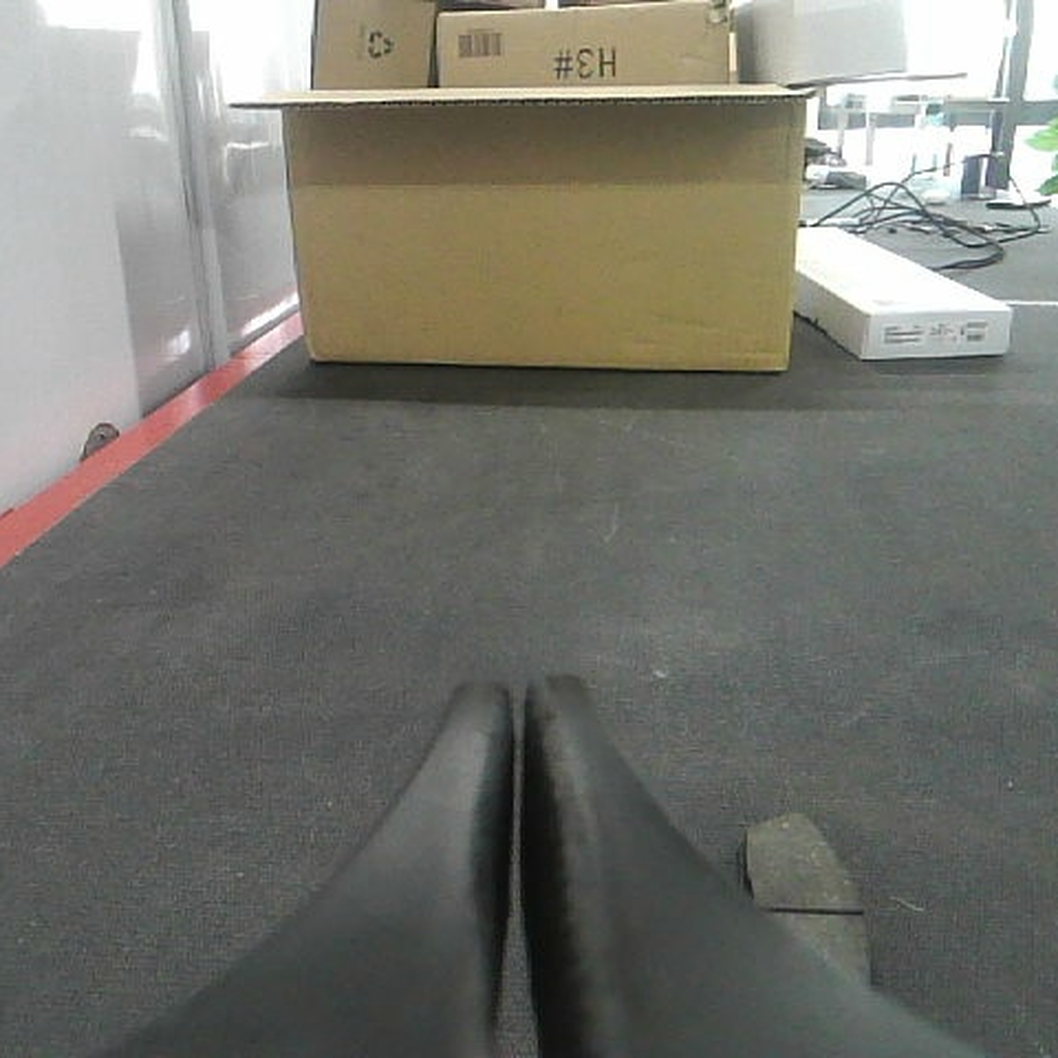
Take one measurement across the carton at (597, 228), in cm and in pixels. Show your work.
True size ≈ 44.3 cm
Edge pixels: (294, 228), (796, 228)
Size in pixels = 796 - 294 = 502 px
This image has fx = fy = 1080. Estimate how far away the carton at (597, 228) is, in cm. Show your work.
Depth = focal length * true size / size in pixels = 1080 * 44.3 / 502 = 95.3 cm
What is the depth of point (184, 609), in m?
0.563
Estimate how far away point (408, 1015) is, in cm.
6.4
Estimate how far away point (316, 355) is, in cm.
103.6
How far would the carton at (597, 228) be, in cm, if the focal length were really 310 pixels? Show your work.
Depth = focal length * true size / size in pixels = 310 * 44.3 / 502 = 27.4 cm
